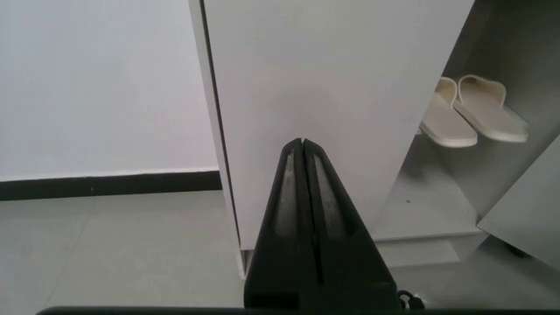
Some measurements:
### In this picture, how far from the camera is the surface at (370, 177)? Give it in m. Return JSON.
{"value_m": 0.423}

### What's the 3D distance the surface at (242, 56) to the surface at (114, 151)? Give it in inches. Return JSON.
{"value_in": 23.5}

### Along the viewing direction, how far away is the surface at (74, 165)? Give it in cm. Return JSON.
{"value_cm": 74.3}

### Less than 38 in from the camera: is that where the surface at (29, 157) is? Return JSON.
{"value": true}

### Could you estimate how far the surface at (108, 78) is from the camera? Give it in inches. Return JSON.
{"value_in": 23.3}

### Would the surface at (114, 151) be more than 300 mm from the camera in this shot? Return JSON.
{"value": true}

